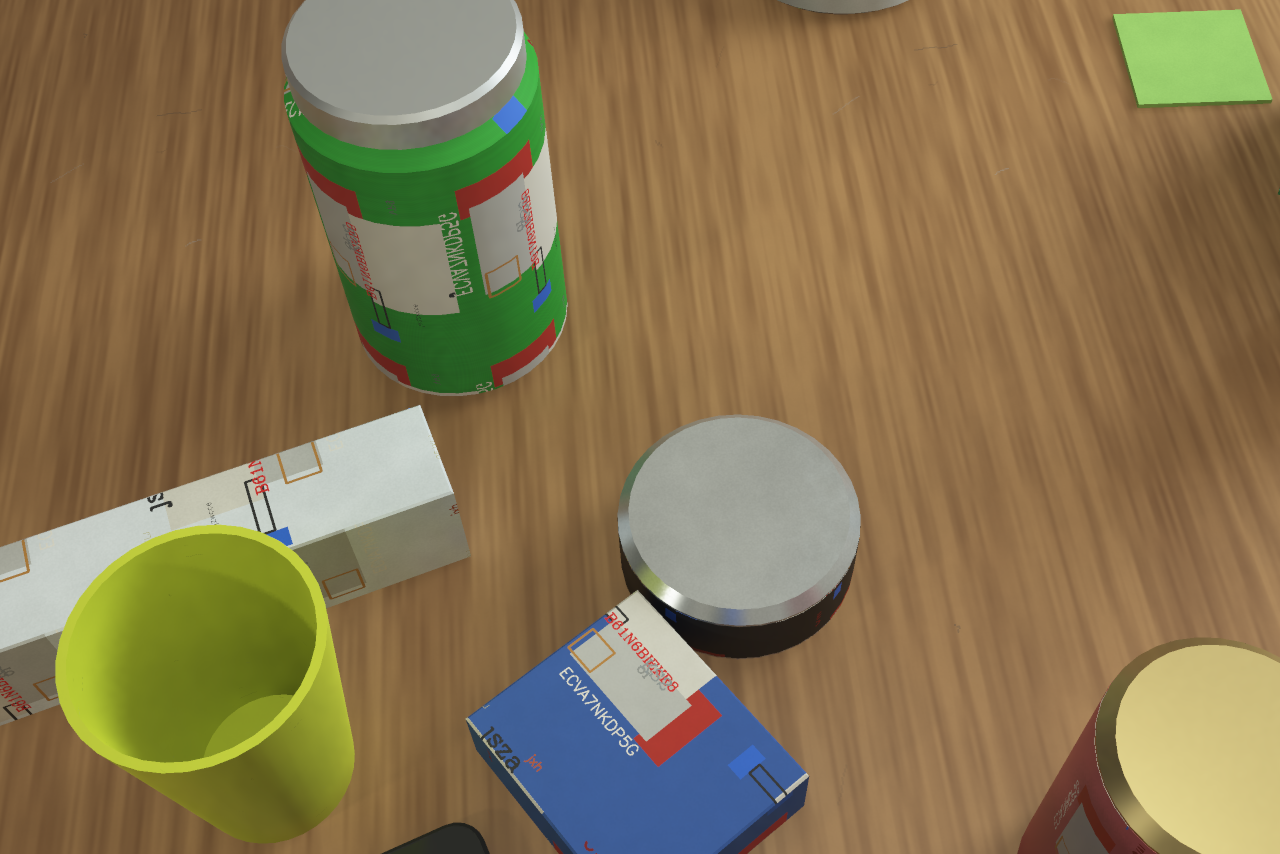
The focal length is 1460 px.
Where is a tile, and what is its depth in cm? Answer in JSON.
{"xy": [1191, 59], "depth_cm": 66.8}
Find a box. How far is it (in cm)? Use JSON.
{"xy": [636, 746], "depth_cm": 46.8}
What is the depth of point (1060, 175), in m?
0.635
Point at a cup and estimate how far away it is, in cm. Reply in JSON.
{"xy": [213, 680], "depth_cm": 49.0}
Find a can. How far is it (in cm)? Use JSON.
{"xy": [739, 534], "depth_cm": 50.3}
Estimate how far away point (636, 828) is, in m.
0.453
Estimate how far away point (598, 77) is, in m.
0.678
